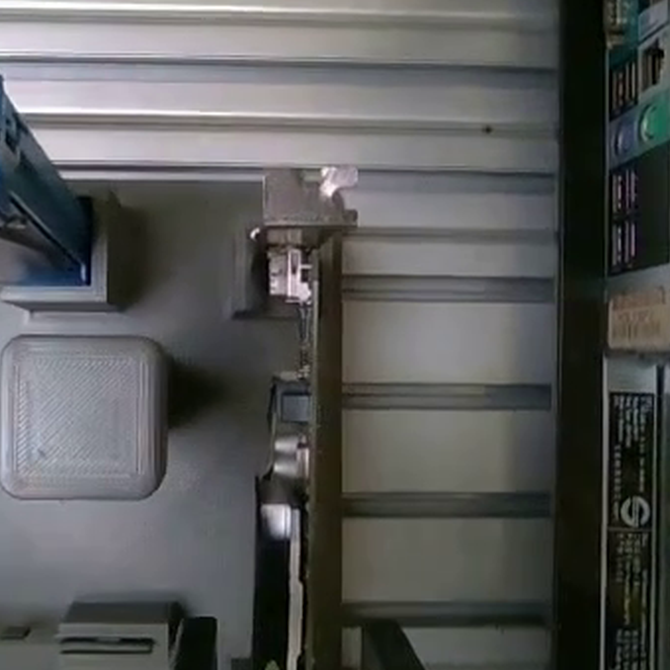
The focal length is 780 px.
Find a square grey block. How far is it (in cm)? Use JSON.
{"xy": [83, 398], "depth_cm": 13.5}
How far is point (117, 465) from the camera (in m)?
0.14
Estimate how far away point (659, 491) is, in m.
0.26
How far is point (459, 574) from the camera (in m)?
0.28
